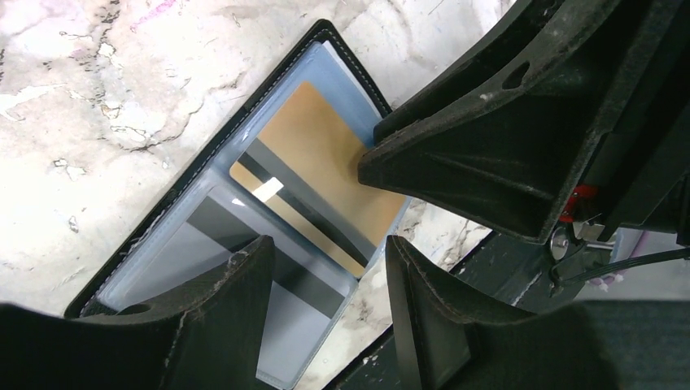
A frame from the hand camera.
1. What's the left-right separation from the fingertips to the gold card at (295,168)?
It comes to 1.6 cm left.
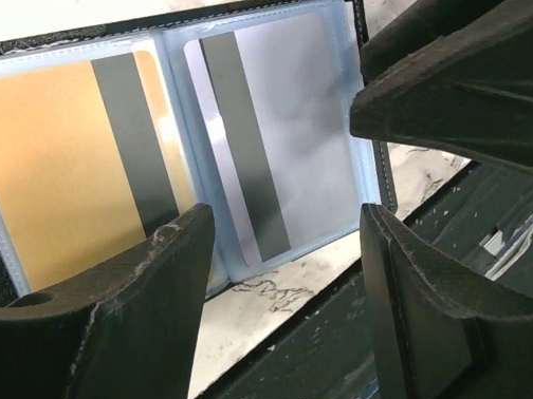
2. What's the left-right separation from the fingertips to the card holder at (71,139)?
It comes to 6.7 cm left.
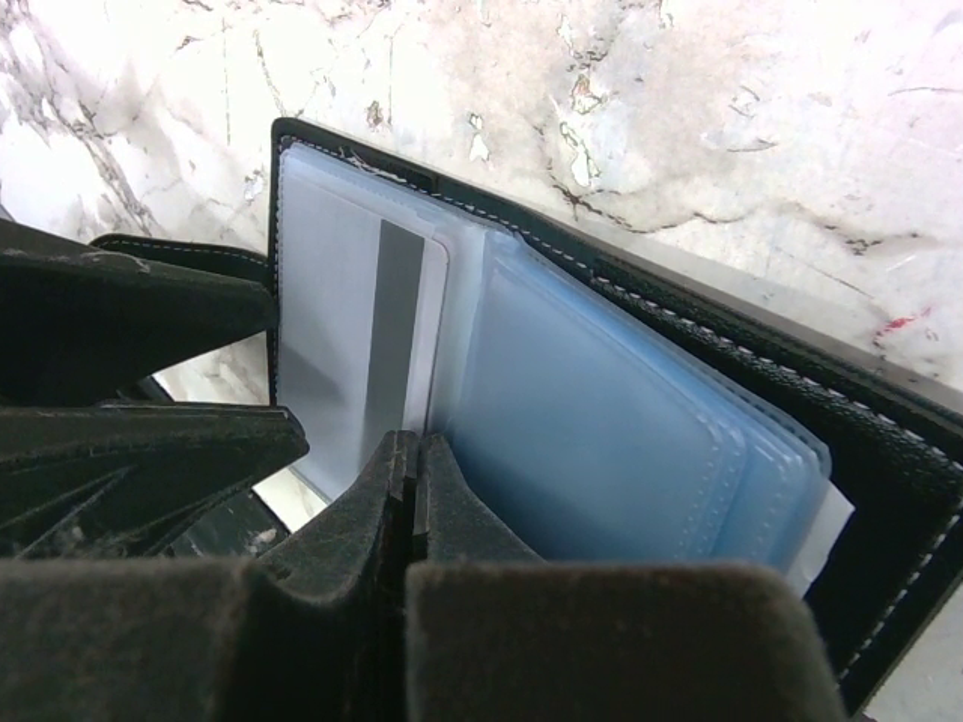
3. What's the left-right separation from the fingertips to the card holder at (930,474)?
It comes to 6.5 cm right.
